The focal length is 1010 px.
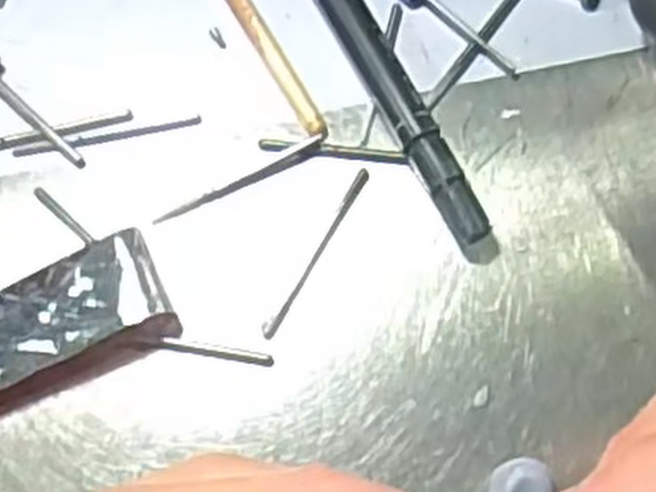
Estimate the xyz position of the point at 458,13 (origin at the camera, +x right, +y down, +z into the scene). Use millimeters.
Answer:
(32, -57, 243)

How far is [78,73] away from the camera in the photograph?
0.243 meters

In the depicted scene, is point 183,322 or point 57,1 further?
point 57,1

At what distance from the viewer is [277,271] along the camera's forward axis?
0.225m

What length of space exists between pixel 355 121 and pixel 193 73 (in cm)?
4.1

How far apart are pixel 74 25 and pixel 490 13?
0.333ft

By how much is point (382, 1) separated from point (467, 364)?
91mm

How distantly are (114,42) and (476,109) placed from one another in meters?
0.089

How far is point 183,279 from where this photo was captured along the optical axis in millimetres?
225

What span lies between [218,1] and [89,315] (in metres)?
0.086

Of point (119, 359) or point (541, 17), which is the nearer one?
point (119, 359)

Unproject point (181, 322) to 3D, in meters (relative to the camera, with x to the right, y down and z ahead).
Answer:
(-0.032, 0.017, 0.223)

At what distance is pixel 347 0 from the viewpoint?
0.769 ft

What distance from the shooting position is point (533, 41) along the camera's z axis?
24.3 cm

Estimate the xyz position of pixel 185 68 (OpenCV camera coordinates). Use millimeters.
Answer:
(-34, -43, 243)

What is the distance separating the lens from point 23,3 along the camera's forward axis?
25.1 cm

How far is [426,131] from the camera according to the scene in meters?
0.224

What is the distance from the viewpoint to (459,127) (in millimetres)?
235

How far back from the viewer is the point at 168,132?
0.780 ft

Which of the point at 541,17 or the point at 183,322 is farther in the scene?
the point at 541,17
